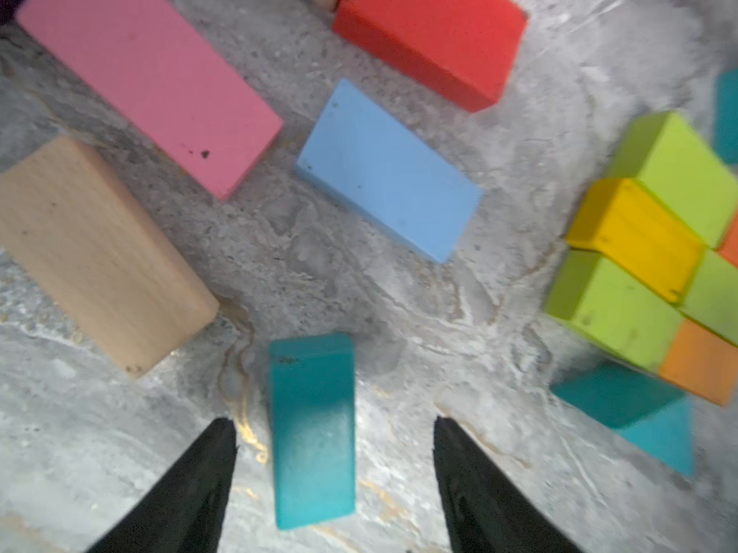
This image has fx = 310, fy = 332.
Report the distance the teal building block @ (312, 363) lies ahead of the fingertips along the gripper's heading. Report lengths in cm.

about 1.4 cm

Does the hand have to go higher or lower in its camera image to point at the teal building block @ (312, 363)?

up

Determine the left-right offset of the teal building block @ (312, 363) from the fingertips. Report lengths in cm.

0.8 cm left

